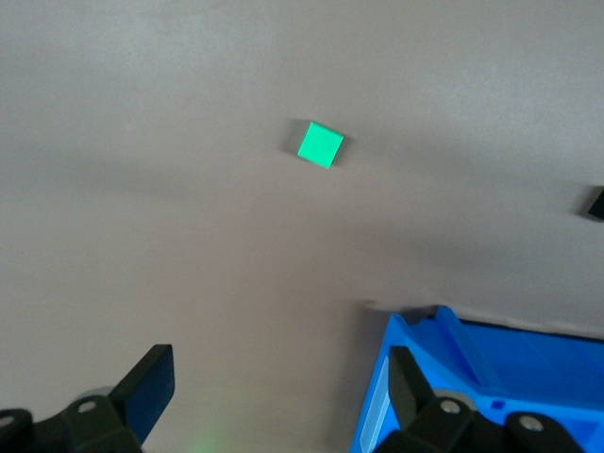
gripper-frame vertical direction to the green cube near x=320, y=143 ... up
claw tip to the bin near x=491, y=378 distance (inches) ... 11.4
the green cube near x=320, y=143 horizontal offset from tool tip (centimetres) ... right 2.6
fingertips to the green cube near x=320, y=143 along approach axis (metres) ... 0.218
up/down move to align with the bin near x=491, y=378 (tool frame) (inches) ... down 4.0
